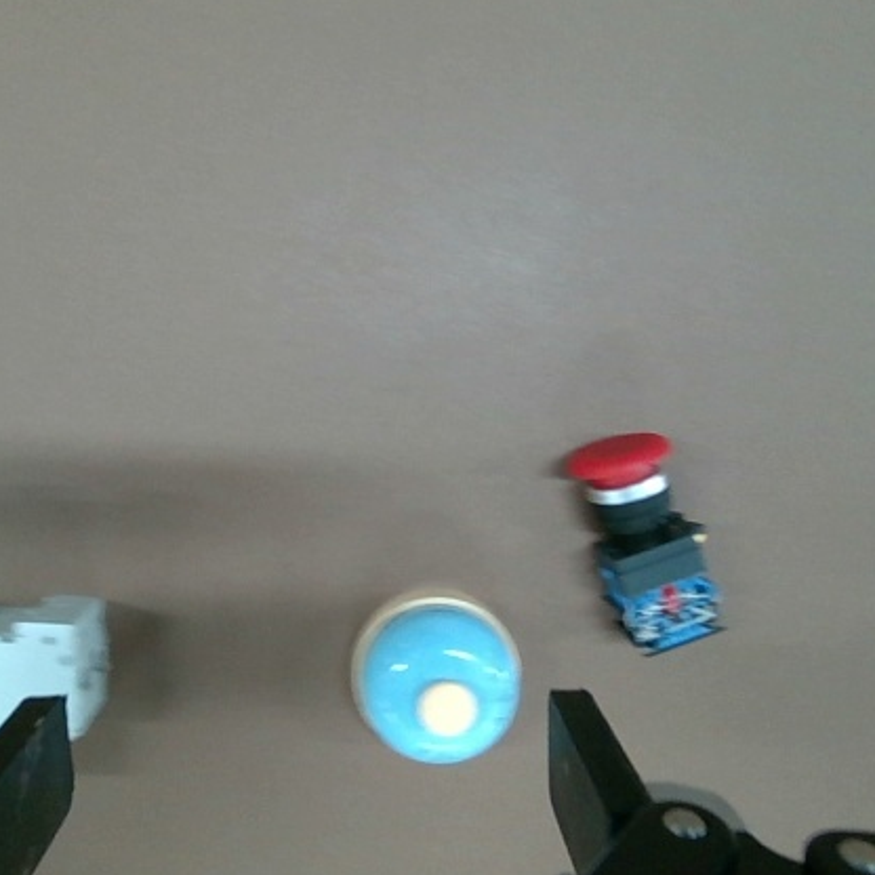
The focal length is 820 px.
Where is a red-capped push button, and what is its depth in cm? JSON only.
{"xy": [617, 461], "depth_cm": 29.5}
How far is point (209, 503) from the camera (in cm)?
32.1
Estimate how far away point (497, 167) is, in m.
0.316
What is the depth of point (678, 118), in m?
0.318
